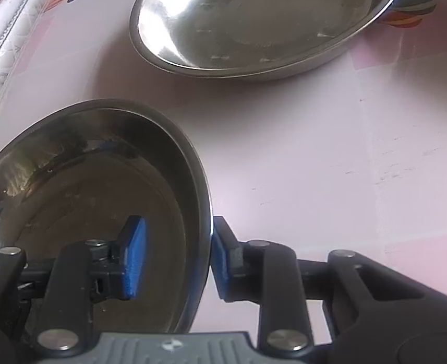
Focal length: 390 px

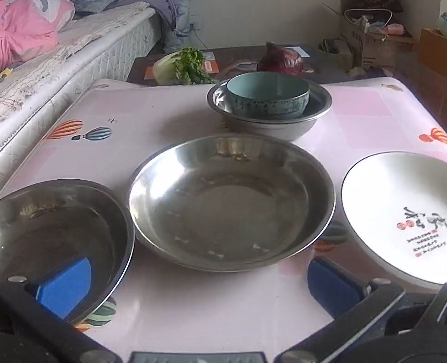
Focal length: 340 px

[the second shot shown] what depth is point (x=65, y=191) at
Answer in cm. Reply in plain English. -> Point (x=65, y=191) appears at a camera distance of 33 centimetres.
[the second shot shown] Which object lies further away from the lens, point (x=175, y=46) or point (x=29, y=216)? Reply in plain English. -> Ranking point (x=175, y=46) and point (x=29, y=216) by depth, the farther comes out as point (x=175, y=46).
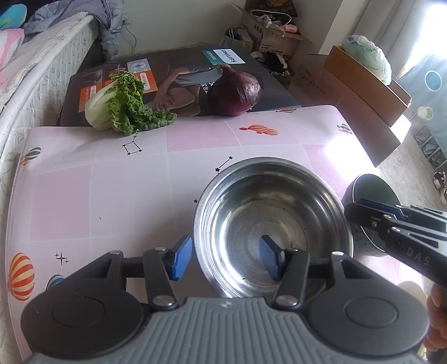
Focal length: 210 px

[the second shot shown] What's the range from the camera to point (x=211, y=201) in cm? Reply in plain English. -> The camera depth at point (x=211, y=201) is 35 centimetres.
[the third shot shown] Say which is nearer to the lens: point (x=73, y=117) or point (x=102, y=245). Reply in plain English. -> Comparing point (x=73, y=117) with point (x=102, y=245), the nearer to the camera is point (x=102, y=245).
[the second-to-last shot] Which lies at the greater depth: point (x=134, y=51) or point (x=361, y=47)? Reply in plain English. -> Seen from the camera, of point (x=134, y=51) and point (x=361, y=47) the further one is point (x=361, y=47).
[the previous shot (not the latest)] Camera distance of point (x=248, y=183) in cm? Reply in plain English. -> The camera is separated from point (x=248, y=183) by 37 centimetres.
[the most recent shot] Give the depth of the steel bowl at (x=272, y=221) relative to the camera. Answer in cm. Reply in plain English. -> The z-distance from the camera to the steel bowl at (x=272, y=221) is 23 centimetres.
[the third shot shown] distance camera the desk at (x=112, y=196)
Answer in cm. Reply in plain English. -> The desk at (x=112, y=196) is at a depth of 22 centimetres.
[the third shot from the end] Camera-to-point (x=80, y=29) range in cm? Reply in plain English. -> From the look of it, point (x=80, y=29) is 36 centimetres from the camera.
